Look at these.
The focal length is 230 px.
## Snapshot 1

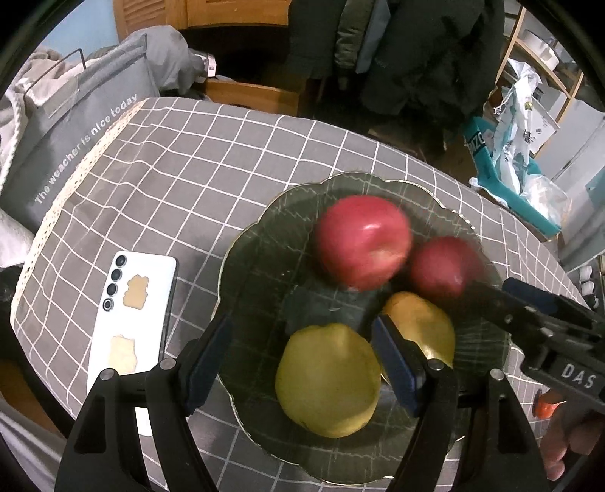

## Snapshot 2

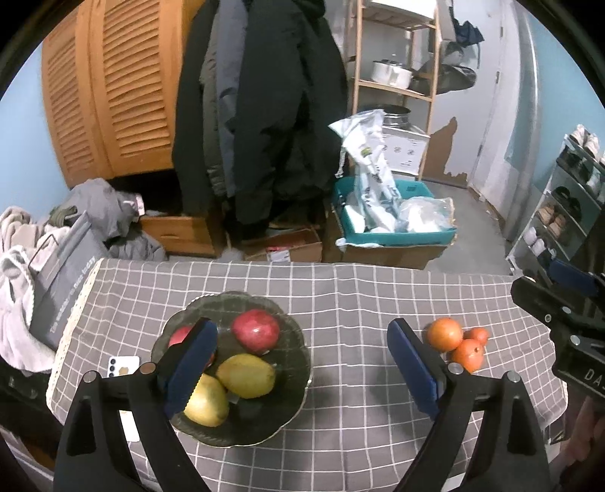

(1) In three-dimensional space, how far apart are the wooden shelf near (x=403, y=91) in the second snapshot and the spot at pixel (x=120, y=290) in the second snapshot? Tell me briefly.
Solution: About 0.989 metres.
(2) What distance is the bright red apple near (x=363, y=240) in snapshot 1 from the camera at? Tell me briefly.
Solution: Around 0.142 metres.
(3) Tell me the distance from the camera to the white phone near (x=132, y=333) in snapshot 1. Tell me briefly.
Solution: Around 0.145 metres.
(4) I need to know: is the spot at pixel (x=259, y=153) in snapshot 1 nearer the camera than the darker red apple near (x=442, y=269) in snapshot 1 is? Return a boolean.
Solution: false
